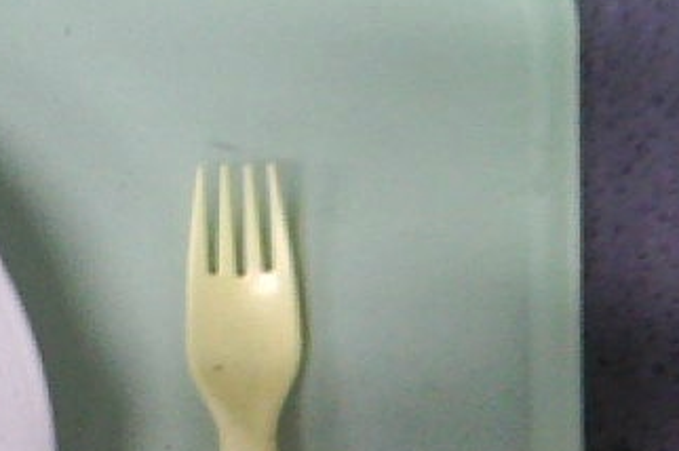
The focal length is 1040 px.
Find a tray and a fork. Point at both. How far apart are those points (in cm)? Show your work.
Tray: at (81, 24), depth ≈ 24.3 cm
Fork: at (245, 338), depth ≈ 23.6 cm
Difference in the image plane ≈ 8.3 cm
Depth difference = 24.3 − 23.6 = 0.7 cm
Total distance = √(difference in the image plane² + depth difference²) = √(8.3² + 0.7²) = 8.3 cm
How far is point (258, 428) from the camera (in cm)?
23.2
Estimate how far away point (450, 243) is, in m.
0.25
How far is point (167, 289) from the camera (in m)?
0.24
